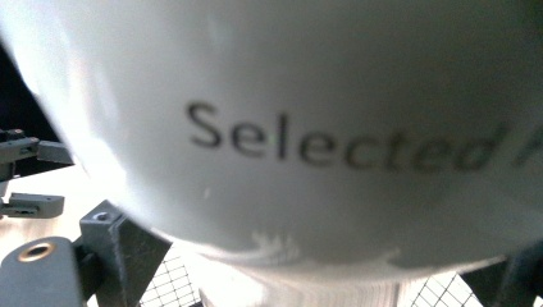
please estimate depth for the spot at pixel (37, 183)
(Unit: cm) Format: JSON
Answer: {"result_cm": 40.2}
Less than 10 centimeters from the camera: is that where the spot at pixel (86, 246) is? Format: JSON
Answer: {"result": true}
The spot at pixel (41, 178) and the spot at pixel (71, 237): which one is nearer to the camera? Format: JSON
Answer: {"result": "spot at pixel (71, 237)"}
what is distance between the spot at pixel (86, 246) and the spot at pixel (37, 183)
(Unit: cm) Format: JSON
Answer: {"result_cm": 44.7}
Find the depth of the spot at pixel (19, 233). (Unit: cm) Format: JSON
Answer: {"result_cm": 32.6}
